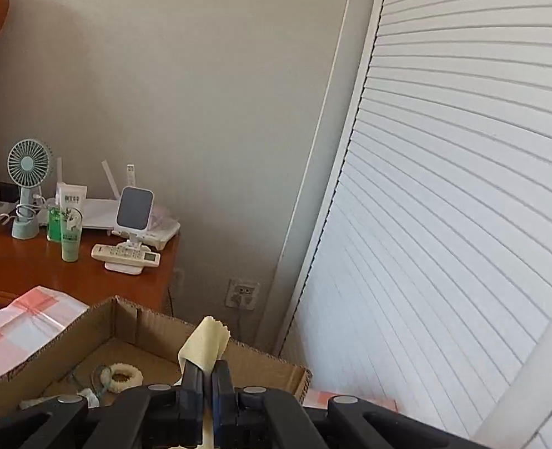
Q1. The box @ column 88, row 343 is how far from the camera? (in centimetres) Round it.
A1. 43 cm

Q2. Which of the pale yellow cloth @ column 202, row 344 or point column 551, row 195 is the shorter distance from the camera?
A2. the pale yellow cloth @ column 202, row 344

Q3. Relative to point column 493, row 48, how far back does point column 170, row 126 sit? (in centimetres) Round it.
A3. 50 cm

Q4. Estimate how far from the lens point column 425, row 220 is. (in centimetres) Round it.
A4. 57 cm

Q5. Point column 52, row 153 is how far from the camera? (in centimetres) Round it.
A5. 91 cm

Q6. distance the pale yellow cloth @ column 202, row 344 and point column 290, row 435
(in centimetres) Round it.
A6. 6 cm

